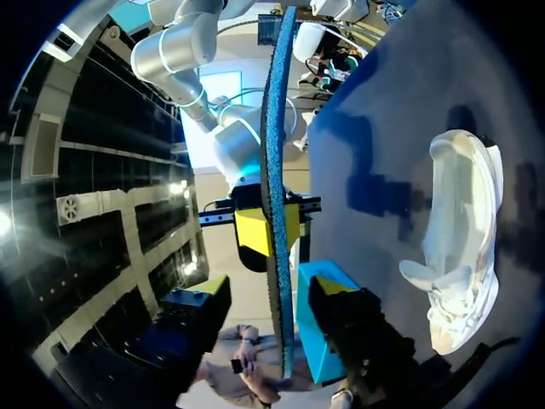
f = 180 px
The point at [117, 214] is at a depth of 312.4 cm.
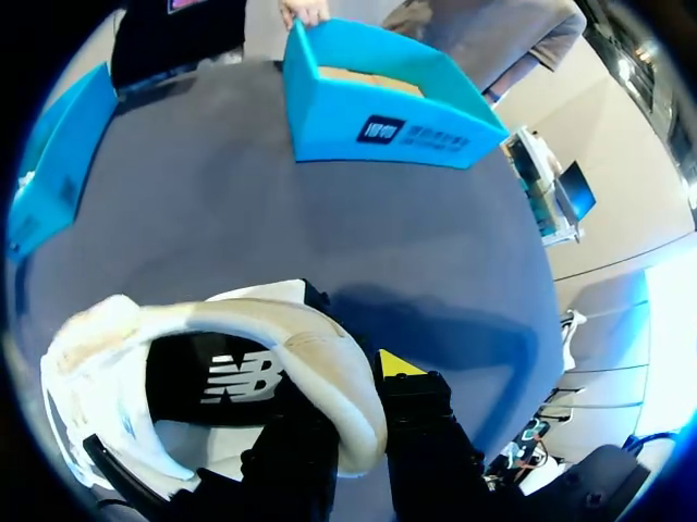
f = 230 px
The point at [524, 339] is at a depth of 40.4 cm.
